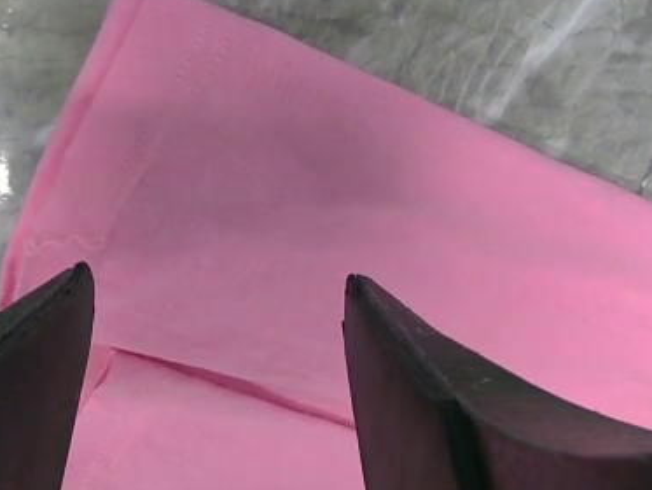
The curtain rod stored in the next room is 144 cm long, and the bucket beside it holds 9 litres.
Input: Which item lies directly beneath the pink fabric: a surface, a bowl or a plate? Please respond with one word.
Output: Surface
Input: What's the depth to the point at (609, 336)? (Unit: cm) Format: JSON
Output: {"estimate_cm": 26.3}
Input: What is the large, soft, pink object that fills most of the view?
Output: It is a piece of pink fabric with stitched seams.
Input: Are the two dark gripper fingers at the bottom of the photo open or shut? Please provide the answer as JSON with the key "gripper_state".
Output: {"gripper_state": "open"}
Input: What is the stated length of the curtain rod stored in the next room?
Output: 144 cm
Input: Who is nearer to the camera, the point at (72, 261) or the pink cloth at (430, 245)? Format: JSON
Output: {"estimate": "point at (72, 261)"}
